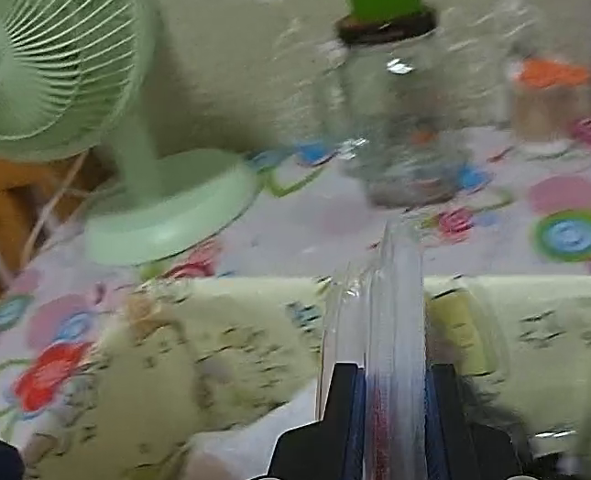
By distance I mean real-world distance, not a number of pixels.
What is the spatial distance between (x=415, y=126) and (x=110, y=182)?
389 millimetres

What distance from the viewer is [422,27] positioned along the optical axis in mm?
344

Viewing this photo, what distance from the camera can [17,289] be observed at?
1.560 feet

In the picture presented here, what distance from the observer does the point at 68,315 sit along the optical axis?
417 millimetres

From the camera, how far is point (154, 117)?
590mm

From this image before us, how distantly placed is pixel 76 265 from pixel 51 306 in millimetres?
55

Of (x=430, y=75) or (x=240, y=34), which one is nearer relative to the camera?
(x=430, y=75)

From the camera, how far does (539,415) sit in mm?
194

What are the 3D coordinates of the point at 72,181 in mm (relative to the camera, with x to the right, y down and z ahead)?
(-258, -65, 613)

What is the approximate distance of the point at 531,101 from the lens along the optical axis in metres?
0.39

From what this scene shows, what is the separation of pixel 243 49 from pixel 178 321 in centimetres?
36.5

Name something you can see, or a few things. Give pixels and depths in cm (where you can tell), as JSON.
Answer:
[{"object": "box", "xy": [176, 346], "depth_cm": 23.6}, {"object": "clear plastic packet", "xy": [391, 346]}]

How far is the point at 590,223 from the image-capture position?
0.34m

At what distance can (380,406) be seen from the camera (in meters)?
0.12

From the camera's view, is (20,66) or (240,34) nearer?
(20,66)

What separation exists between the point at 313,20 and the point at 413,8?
0.551ft

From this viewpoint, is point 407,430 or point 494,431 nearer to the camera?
point 494,431

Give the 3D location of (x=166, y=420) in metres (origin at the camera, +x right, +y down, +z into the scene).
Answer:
(-0.057, 0.076, 0.227)
